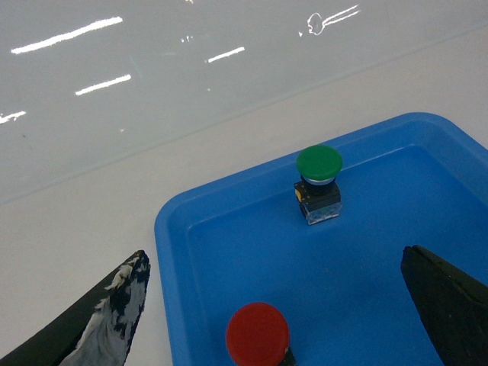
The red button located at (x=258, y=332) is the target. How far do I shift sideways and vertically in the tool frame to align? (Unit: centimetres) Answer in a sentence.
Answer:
The in-plane displacement from the gripper axis to the red button located at (x=258, y=332) amounts to 0.3 centimetres to the left and 9.3 centimetres down.
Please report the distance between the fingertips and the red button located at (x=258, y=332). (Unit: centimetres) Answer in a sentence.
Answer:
The separation between the fingertips and the red button located at (x=258, y=332) measures 10.0 centimetres.
